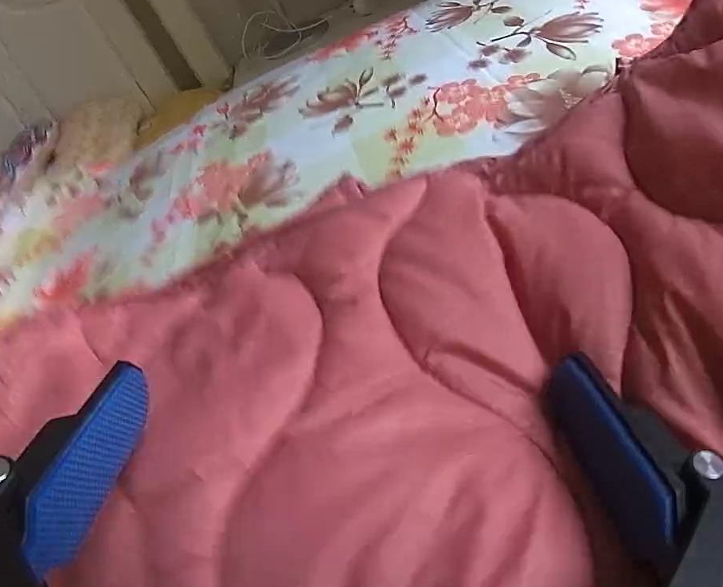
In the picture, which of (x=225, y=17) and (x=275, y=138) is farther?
(x=225, y=17)

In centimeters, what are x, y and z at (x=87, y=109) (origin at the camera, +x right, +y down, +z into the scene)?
(-64.0, -40.9, 95.3)

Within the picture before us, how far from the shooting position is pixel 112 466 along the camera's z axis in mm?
88

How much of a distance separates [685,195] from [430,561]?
104 mm

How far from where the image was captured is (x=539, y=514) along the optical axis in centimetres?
8.4

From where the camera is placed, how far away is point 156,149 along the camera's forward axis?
17.38 inches

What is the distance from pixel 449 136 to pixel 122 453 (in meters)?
0.236

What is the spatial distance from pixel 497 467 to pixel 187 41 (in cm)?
112.0

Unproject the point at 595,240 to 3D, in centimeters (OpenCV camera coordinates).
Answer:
(5.9, -1.2, 11.4)

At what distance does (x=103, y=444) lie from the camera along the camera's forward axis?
0.085 meters

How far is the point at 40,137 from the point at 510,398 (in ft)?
3.532

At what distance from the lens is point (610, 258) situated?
0.361ft

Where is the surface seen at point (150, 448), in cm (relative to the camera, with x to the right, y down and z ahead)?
(-4.5, 3.5, 9.7)

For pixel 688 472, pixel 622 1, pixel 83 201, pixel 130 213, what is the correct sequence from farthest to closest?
pixel 83 201
pixel 130 213
pixel 622 1
pixel 688 472

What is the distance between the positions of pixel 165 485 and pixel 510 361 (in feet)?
0.252

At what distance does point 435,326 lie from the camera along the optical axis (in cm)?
10.8

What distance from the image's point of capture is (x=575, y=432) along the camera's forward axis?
0.092 meters

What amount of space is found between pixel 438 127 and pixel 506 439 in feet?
0.727

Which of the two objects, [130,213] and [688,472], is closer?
[688,472]

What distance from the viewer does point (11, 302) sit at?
0.344 meters

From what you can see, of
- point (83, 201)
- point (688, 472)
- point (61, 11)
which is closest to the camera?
point (688, 472)

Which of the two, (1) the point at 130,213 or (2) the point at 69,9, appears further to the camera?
(2) the point at 69,9

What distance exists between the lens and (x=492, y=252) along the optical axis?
4.72 inches
